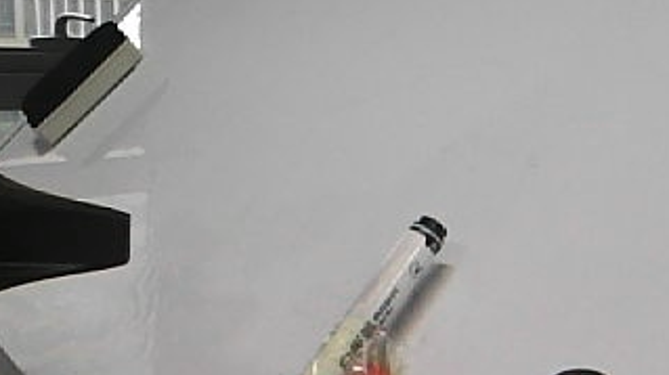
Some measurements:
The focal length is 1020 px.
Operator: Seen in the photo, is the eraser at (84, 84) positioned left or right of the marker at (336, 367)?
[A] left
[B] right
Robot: A
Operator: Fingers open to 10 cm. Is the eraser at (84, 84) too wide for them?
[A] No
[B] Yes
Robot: A
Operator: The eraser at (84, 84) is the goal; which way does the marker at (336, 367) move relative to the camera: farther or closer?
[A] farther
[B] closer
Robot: A
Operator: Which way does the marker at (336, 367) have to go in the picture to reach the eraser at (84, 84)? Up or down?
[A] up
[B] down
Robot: A
